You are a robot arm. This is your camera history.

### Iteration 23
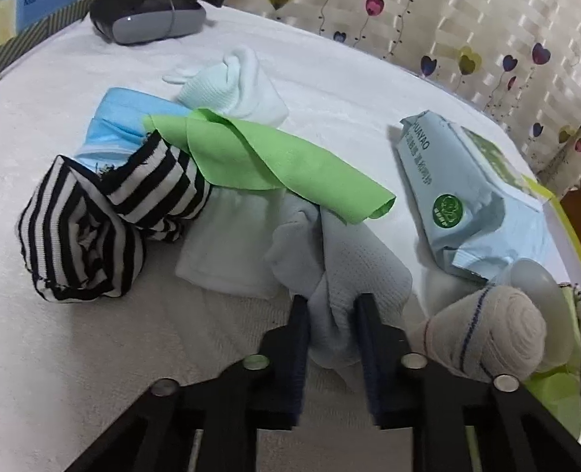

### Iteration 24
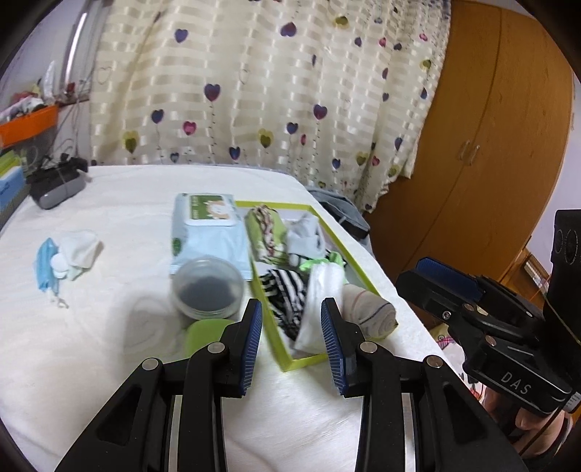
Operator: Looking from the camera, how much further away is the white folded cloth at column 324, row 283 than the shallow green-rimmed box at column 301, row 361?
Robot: 53 mm
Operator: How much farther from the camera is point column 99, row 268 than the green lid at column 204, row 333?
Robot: 62 mm
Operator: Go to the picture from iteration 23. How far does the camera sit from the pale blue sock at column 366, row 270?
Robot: 115 mm
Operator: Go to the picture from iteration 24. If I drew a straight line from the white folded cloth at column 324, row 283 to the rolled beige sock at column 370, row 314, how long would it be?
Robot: 61 mm
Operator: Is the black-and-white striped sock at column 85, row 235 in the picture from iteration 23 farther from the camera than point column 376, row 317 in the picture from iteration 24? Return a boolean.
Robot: false
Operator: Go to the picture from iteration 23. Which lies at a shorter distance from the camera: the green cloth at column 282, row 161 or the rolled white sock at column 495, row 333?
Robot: the rolled white sock
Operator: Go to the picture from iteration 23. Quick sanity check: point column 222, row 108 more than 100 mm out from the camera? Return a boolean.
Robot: true
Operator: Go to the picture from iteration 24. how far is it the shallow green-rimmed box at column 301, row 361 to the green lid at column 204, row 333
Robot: 92 mm
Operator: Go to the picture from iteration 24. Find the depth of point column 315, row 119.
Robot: 798 mm
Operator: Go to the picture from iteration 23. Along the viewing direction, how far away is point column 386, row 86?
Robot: 355 mm
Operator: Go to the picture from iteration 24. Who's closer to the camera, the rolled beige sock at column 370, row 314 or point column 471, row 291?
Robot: point column 471, row 291
